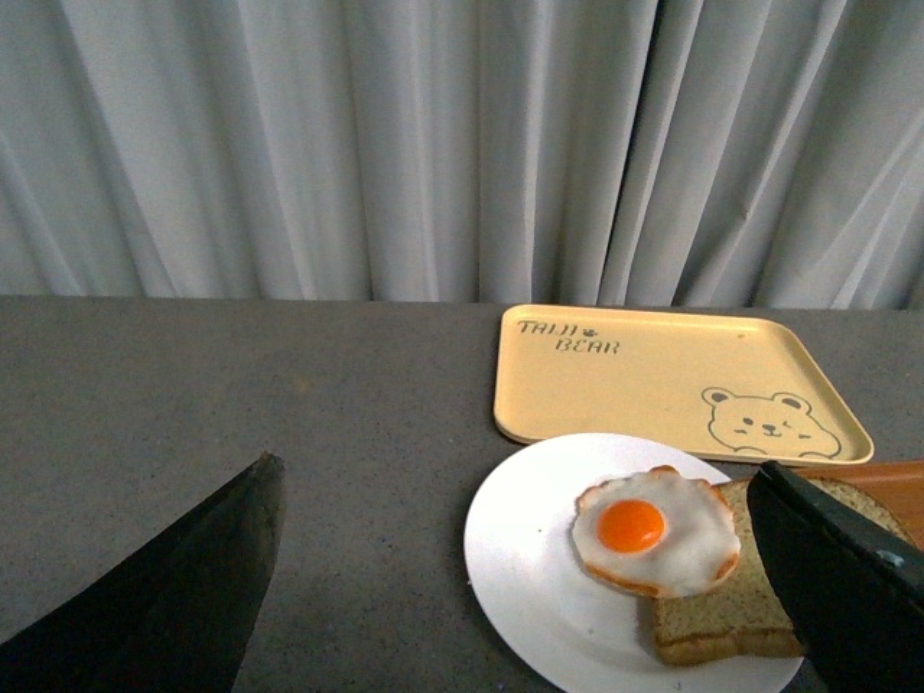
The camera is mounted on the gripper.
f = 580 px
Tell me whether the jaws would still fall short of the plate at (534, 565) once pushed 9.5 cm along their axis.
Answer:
Yes
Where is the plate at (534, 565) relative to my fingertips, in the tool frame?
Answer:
Right by 0.039 m, then down by 0.235 m, then forward by 0.177 m
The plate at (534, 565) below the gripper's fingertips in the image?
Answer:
Yes
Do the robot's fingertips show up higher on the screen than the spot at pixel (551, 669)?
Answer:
Yes
